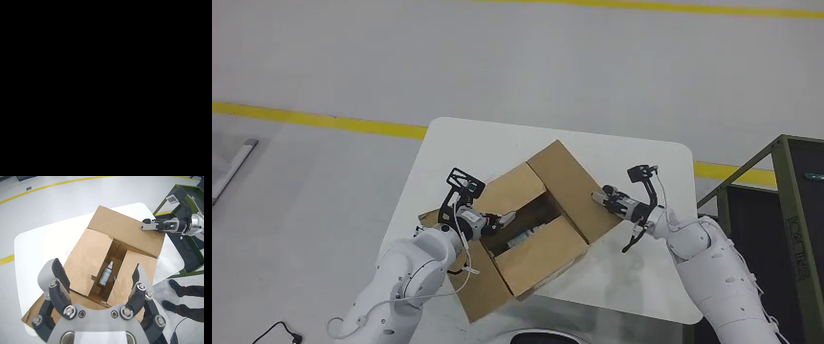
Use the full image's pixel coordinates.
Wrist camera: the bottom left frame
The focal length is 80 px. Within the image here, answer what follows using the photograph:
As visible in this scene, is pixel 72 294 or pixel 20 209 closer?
pixel 72 294

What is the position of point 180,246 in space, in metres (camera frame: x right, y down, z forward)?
(0.832, -0.151, 0.724)

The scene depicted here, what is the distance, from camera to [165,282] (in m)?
1.06

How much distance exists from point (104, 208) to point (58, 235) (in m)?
0.32

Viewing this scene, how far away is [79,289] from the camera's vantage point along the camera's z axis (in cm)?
23.7

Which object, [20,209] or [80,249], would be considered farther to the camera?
[20,209]

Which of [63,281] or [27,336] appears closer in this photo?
[63,281]

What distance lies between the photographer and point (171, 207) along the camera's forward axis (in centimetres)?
157.7

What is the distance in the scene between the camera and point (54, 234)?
1.535 feet

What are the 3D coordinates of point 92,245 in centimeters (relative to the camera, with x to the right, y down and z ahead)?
(-2.3, -5.7, 28.1)

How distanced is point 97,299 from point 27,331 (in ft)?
1.27

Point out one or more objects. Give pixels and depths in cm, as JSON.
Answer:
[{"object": "spray bottle", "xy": [105, 274], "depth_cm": 37.2}]

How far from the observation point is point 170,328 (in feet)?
1.90

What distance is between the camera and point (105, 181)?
1679mm

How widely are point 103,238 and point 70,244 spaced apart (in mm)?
252

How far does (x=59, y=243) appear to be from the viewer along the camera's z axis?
0.46 meters

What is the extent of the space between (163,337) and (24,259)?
3.782 feet

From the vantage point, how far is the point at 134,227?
310mm
